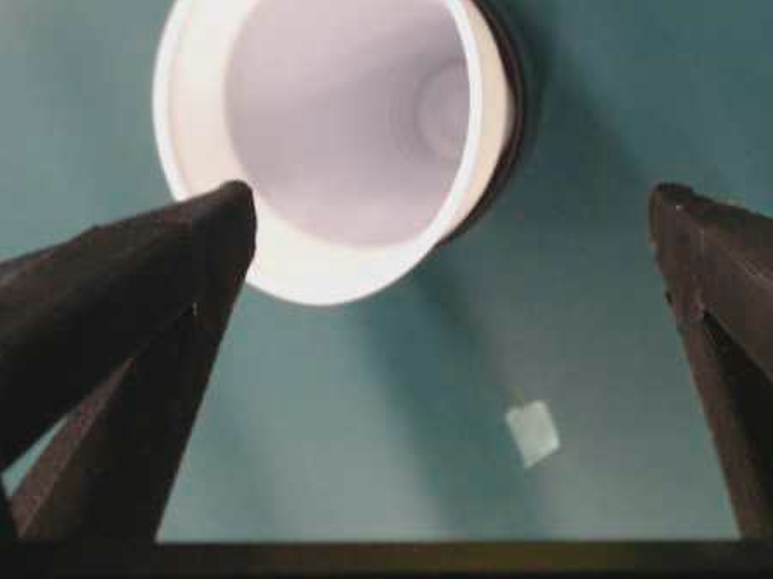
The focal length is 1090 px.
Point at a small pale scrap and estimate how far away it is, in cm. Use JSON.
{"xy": [531, 424], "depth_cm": 32.0}
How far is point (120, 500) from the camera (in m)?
0.097
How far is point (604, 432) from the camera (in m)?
0.318
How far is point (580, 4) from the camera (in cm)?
30.4
